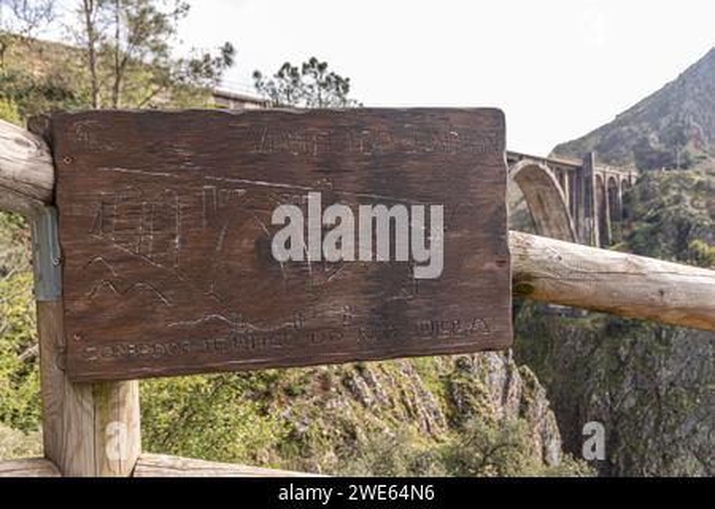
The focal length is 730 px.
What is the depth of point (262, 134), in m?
1.015
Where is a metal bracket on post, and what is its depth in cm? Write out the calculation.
Location: (46, 255)
Edge pixels: (43, 207), (48, 299)
Apparent size = √((48 - 43)² + (299 - 207)²) = 92 px
True size ≈ 12.5 cm
Distance = focal length × true size / apparent size = 730 × 12.5 / 92 = 99.2 cm
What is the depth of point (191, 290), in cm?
99.0
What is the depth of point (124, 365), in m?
0.974
